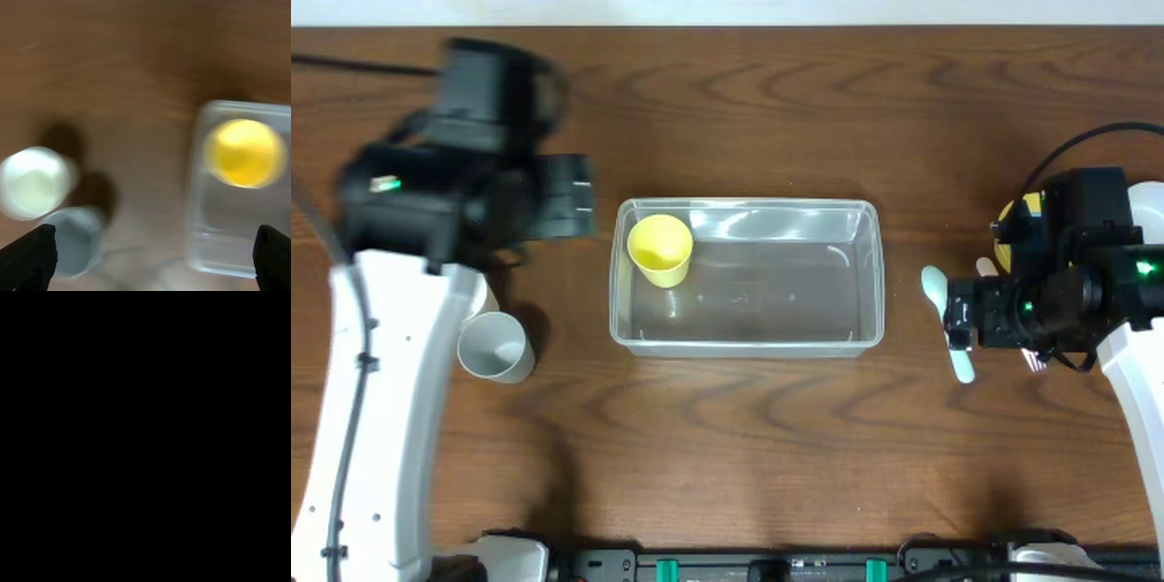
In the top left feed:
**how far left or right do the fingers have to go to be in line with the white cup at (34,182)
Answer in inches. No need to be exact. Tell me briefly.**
Best guess: 6 inches left.

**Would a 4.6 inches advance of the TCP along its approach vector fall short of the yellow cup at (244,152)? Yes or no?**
yes

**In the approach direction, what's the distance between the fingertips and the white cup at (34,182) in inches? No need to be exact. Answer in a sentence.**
I'd say 8 inches.

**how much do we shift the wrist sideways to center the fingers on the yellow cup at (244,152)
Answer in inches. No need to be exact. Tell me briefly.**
4 inches right or so.

